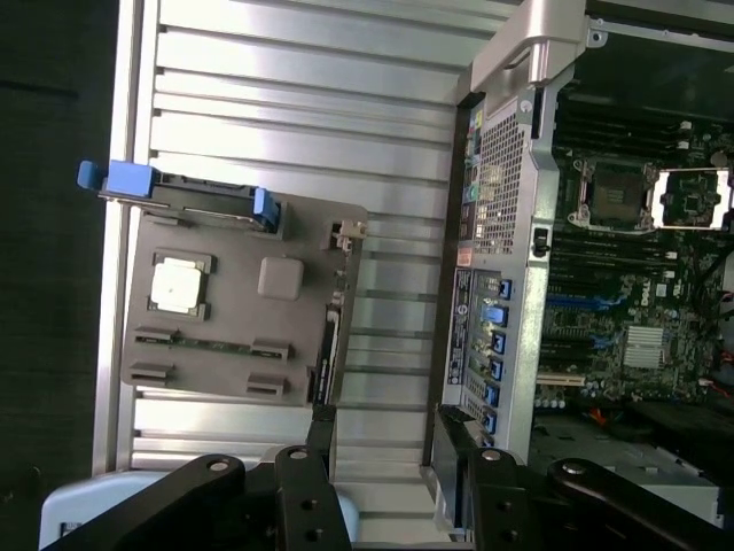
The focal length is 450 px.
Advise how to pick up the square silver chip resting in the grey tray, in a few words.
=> Gently, by its edges
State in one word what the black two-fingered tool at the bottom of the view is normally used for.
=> Gripping
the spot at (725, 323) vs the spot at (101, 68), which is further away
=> the spot at (101, 68)
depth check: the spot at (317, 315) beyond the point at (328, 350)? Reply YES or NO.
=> YES
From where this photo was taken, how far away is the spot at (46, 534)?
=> 416 millimetres
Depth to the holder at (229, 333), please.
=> 451 millimetres
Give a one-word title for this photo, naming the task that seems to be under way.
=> Assembly
